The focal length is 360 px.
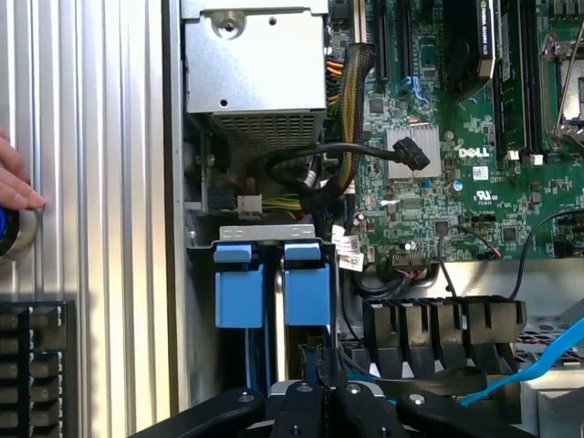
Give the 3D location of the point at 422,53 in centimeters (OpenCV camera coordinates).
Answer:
(11.5, -14.8, 31.1)

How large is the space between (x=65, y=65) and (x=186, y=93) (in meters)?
0.255

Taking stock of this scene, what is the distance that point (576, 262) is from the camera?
0.319 metres

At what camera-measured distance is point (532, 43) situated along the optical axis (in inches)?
11.98

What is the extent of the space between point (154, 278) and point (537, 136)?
0.360 m

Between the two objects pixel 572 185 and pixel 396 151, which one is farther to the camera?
pixel 572 185

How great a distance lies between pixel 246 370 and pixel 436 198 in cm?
21.3

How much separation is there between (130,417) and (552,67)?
1.606 feet

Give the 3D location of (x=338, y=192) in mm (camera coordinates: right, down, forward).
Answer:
(32, -20, 240)

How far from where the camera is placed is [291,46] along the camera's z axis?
0.161 meters

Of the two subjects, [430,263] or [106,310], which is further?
[106,310]

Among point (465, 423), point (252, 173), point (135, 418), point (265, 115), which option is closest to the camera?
point (465, 423)

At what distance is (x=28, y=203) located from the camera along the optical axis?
0.309m

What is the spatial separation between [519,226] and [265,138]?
0.791 ft

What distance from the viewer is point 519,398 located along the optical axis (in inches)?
8.74

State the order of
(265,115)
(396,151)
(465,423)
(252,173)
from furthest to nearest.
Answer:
1. (252,173)
2. (396,151)
3. (265,115)
4. (465,423)

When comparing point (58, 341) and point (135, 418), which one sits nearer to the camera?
point (58, 341)

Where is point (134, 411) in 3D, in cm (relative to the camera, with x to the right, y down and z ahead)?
(-14.3, 17.2, 32.5)

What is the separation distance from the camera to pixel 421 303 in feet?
0.783

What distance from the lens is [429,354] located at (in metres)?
0.227

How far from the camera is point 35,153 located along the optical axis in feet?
1.087

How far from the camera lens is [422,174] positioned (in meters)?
0.298

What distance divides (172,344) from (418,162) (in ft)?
0.600
